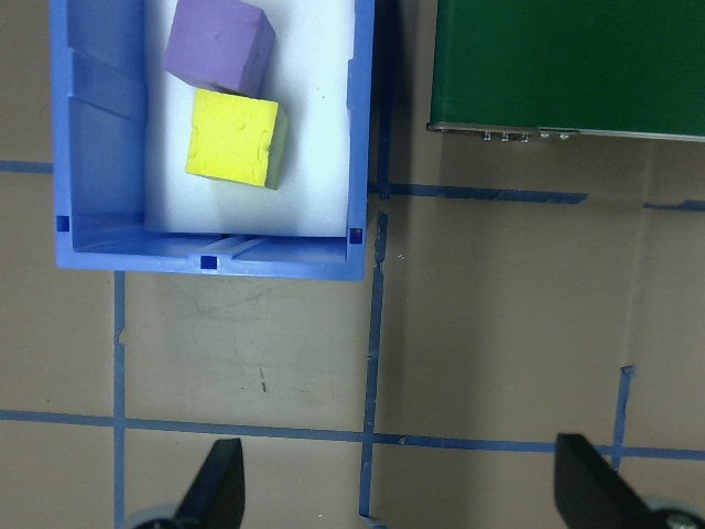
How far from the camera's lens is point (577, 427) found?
1.602ft

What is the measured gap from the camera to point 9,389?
0.50m

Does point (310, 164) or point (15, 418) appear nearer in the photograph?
point (310, 164)

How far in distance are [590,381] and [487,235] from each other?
0.17m

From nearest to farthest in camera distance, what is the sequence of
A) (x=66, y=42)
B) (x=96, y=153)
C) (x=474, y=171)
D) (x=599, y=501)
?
(x=599, y=501)
(x=66, y=42)
(x=96, y=153)
(x=474, y=171)

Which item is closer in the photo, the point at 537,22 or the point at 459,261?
the point at 537,22

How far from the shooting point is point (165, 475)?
19.90 inches

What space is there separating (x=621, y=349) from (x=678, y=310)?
6.2cm

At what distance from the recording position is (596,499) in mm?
115

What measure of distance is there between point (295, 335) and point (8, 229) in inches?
11.28

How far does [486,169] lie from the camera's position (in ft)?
1.50

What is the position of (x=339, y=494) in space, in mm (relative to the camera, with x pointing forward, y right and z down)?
(503, -17, 226)

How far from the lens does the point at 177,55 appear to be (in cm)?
36.0

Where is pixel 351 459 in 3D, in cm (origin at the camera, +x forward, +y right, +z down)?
(49.8, -0.5, 19.0)

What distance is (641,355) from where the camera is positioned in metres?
0.48

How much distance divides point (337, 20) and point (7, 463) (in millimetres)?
529

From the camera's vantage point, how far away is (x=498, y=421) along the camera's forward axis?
48.9 cm

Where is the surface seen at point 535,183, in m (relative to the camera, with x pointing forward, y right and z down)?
(0.459, 0.161, -0.073)

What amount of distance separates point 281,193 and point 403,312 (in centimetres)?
15.7

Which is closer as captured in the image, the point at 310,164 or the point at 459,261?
the point at 310,164

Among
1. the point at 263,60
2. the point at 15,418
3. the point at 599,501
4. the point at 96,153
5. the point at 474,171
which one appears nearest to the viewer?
the point at 599,501

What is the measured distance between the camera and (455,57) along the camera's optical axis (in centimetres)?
38.0

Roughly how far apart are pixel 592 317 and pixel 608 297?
0.02 metres
